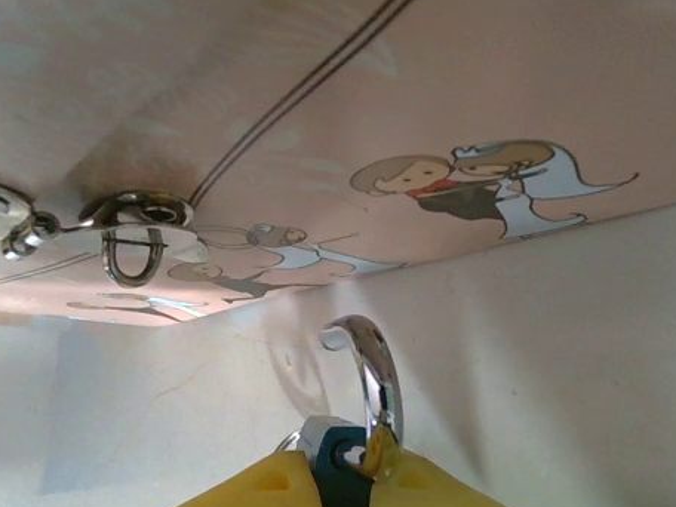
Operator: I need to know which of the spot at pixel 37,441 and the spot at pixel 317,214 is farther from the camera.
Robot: spot at pixel 37,441
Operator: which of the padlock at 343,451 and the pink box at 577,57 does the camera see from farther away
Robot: padlock
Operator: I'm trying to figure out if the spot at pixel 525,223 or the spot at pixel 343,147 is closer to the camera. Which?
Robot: spot at pixel 343,147
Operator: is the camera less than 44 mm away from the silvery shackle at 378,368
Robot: nope
